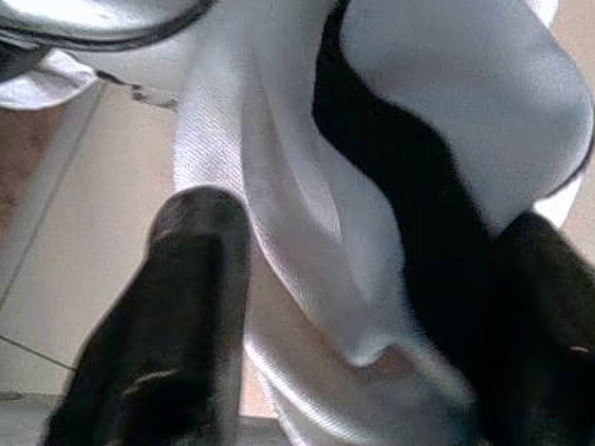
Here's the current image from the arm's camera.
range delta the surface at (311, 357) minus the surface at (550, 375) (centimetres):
2.3
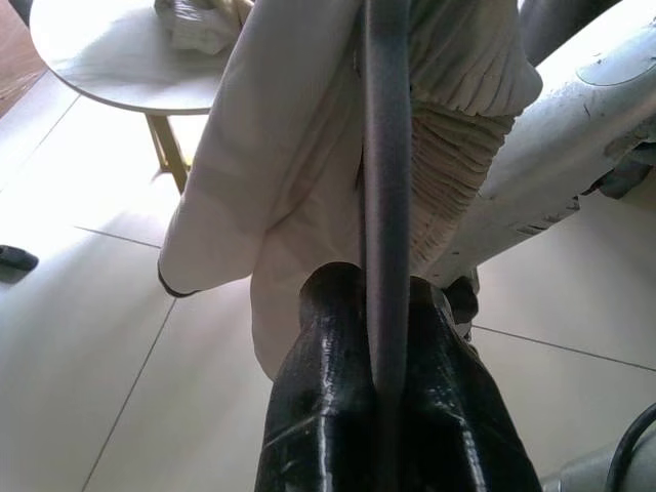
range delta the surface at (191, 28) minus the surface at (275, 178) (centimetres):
39.4
